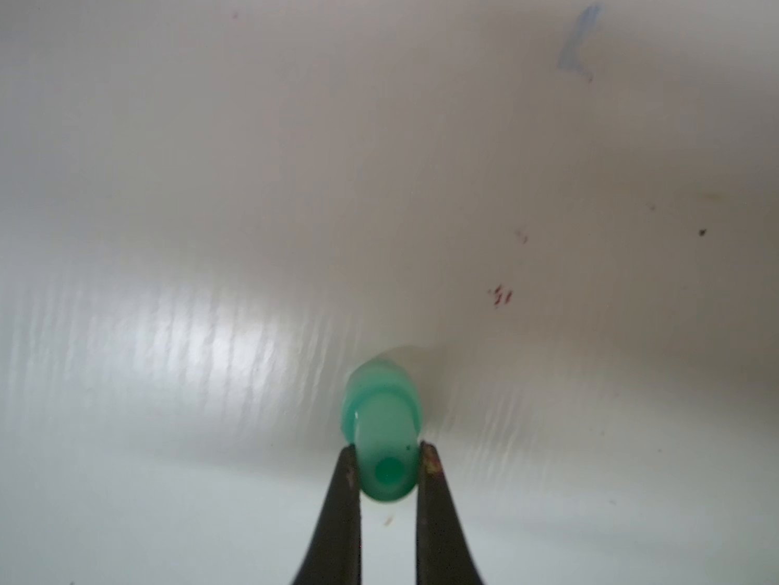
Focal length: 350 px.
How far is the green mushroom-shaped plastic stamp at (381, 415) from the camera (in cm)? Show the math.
Real span ~ 4.5 cm
Edge pixels: (381, 359), (381, 501)
Apparent span = 501 - 359 = 142 px
Depth = focal length * real span / apparent span = 350 * 4.5 / 142 = 11.1 cm
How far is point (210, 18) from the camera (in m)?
0.110
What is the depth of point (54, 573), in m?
0.118
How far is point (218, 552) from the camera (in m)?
0.125
